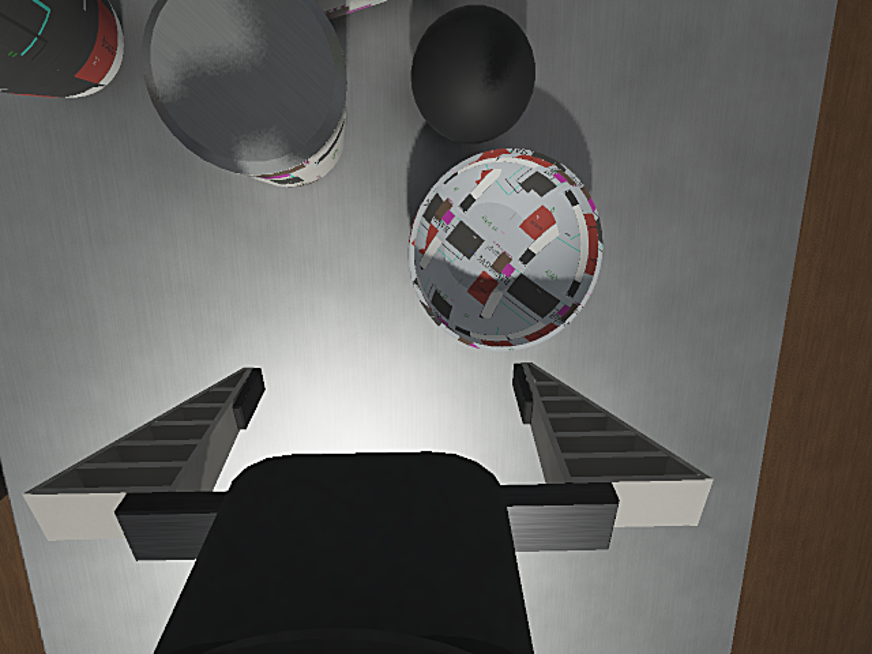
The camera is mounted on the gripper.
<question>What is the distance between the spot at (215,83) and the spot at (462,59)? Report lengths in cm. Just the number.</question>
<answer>11.7</answer>
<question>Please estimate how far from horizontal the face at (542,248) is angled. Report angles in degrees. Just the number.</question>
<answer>38</answer>
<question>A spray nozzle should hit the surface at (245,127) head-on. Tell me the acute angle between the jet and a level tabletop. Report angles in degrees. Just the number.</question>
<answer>90</answer>
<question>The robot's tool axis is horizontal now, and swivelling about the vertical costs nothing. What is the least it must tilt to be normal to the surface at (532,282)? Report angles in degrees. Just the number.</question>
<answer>51</answer>
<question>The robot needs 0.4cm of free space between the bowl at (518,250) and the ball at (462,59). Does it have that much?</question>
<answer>Yes.</answer>
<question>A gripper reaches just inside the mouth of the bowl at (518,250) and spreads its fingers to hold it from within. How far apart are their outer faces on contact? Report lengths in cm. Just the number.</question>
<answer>10.7</answer>
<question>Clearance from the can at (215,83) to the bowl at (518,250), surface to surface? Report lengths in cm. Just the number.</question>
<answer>4.9</answer>
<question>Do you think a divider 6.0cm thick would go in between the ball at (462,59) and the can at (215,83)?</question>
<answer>No.</answer>
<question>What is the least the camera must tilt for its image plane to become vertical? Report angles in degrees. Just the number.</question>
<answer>73</answer>
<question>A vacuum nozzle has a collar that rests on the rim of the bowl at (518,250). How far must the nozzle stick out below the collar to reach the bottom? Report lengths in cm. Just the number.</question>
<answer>4.1</answer>
